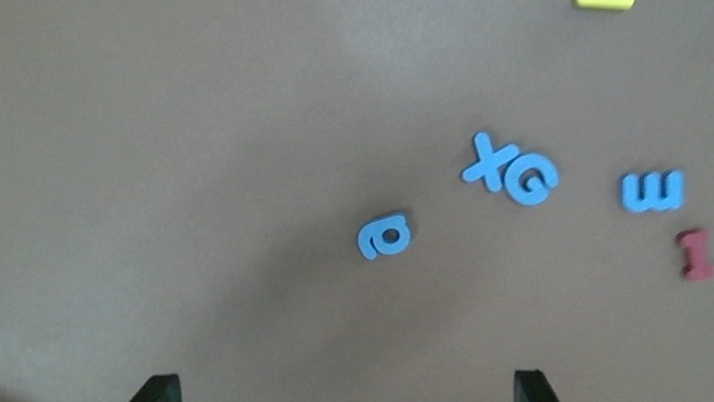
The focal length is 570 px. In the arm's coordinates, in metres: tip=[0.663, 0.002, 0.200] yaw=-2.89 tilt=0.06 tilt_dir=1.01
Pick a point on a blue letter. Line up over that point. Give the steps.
Blue letter: pixel (372, 242)
Where the gripper would land: (378, 224)
Offset right in the picture ≈ -0.004 m
Offset up in the picture ≈ -0.013 m
Picture right, in the arm's axes = (cos(yaw), sin(yaw)) = (cos(-2.89), sin(-2.89)) = (-0.969, -0.249)
Picture up, in the arm's axes = (-sin(yaw), cos(yaw)) = (0.249, -0.969)
Move = offset right * picture right + offset up * picture up = -0.004 * (-0.969, -0.249) + (-0.013) * (0.249, -0.969) = (0.001, 0.014) m
New position = tip + move = (0.663, 0.002) + (0.001, 0.014) = (0.664, 0.016) m
Distance to move = sqrt(0.001^2 + 0.014^2) = 0.014 m
Lined up before moving (within 0.02 m)? 0.014 < 0.02, so yes
